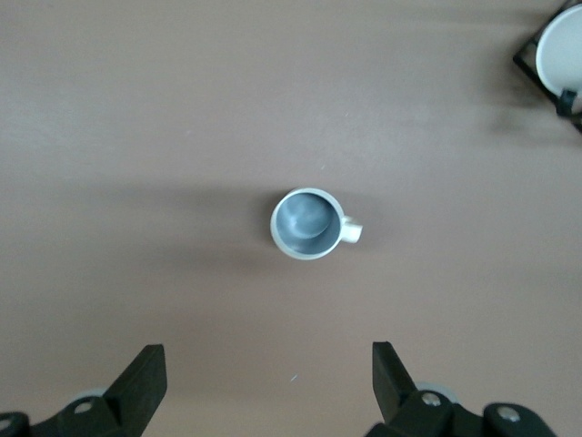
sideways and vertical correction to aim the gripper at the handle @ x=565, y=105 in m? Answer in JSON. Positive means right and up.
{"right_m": 0.316, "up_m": 0.160}

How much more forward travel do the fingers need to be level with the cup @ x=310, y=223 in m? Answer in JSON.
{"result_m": 0.336}

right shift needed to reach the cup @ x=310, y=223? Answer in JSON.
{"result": true}

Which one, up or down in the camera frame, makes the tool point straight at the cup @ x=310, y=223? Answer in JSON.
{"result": "up"}

